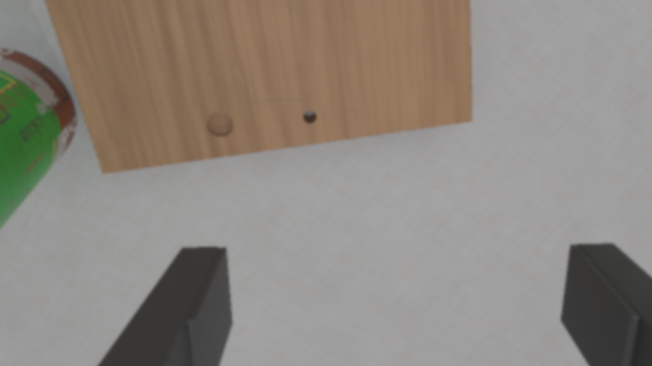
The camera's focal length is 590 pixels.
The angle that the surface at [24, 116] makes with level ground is 90 degrees.
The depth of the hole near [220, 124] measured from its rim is 0.3 centimeters.
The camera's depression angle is 63 degrees.
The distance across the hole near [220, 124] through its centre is 1.1 centimeters.
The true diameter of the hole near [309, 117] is 0.6 centimeters.
